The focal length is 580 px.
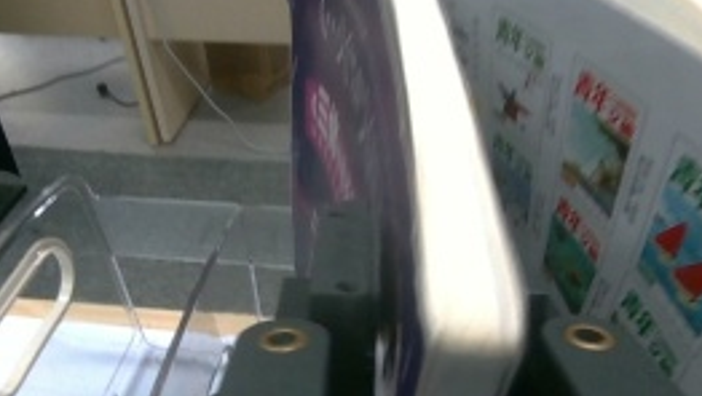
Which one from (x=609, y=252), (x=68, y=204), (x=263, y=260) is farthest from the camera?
(x=263, y=260)

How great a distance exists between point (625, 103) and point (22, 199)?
65.99 inches

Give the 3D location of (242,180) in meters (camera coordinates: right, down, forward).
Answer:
(-0.297, -0.047, 1.597)

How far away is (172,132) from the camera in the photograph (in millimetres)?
1763

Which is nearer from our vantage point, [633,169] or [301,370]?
[301,370]

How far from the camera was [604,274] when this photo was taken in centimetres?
13.5

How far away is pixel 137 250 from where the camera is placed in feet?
1.014

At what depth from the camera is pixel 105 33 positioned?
5.058ft

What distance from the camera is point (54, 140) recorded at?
1753mm

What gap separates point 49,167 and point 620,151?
1.776 meters

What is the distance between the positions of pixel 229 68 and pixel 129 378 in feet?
5.480

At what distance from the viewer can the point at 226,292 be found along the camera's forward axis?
330mm

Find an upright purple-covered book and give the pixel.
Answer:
(373, 153)

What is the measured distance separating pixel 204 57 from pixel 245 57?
0.416 feet

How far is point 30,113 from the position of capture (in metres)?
1.882

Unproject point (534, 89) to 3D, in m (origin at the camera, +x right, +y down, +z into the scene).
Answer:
(0.046, -0.027, 0.146)

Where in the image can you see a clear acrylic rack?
(25, 338)

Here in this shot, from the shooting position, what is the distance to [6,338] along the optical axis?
1.236 ft

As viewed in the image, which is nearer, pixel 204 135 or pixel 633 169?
pixel 633 169
